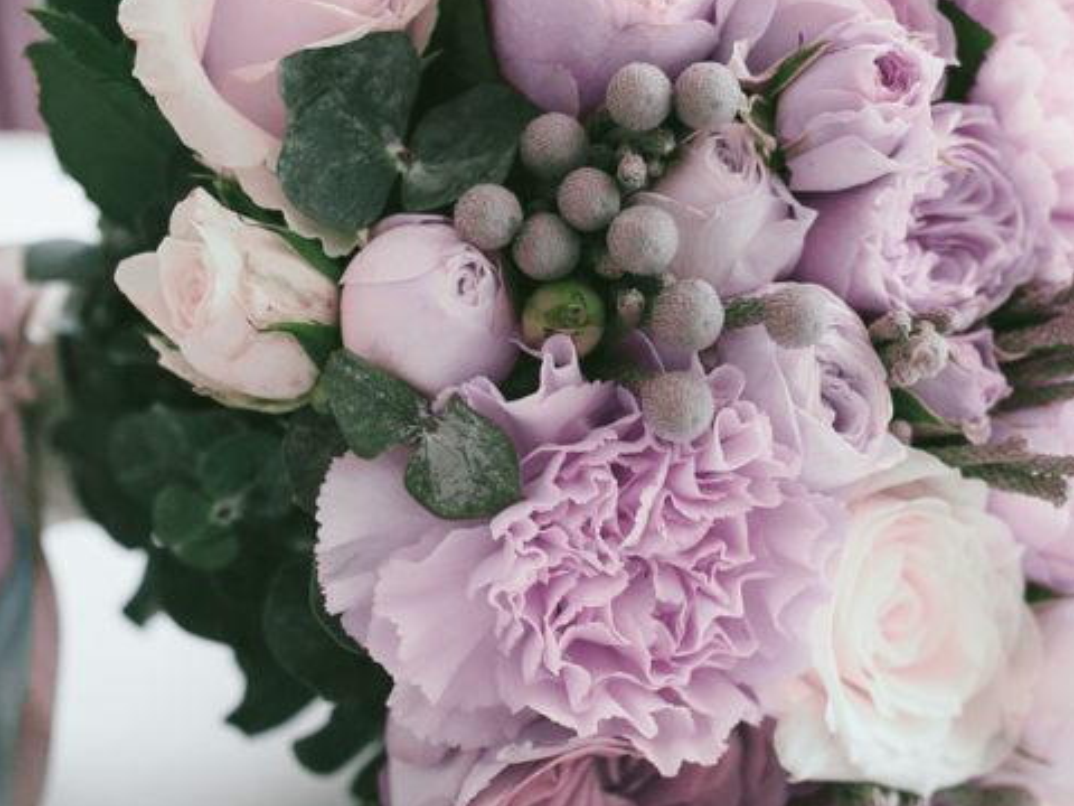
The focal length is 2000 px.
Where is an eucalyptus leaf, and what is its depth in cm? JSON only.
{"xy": [464, 146], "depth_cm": 27.4}
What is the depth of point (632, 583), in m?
0.27
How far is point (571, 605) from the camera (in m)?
0.26
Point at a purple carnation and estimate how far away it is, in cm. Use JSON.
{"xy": [587, 574], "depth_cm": 26.4}
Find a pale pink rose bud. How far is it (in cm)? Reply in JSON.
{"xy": [231, 305], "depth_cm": 26.6}
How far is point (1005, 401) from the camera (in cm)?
29.2
